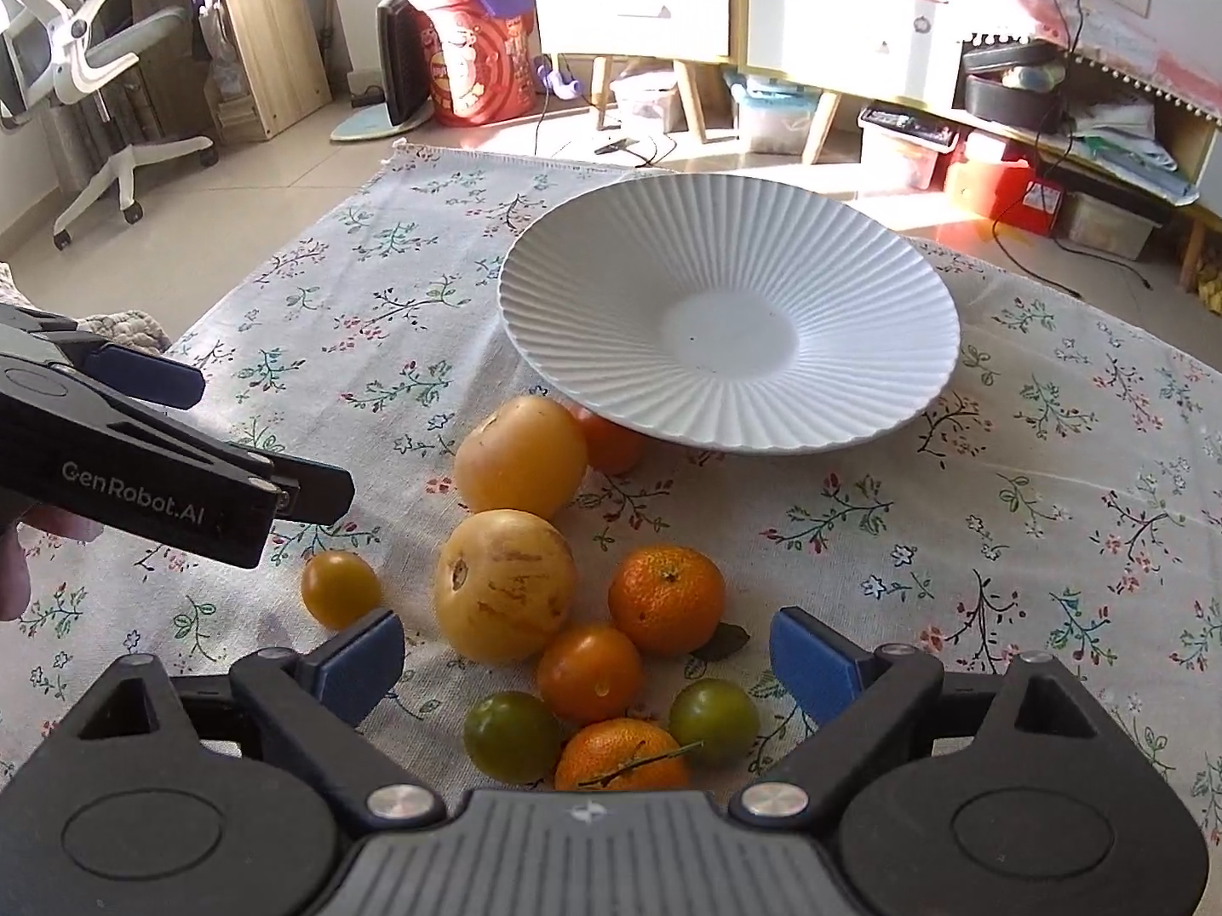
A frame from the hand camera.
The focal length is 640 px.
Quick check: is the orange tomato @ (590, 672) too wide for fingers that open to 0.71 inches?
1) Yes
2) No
1
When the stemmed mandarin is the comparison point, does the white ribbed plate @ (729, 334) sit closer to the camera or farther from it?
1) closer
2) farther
2
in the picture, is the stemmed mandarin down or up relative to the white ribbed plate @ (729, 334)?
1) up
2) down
2
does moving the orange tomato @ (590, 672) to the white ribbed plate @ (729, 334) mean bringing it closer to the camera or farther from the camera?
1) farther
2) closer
1
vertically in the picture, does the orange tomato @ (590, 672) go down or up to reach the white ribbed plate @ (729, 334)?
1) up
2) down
1
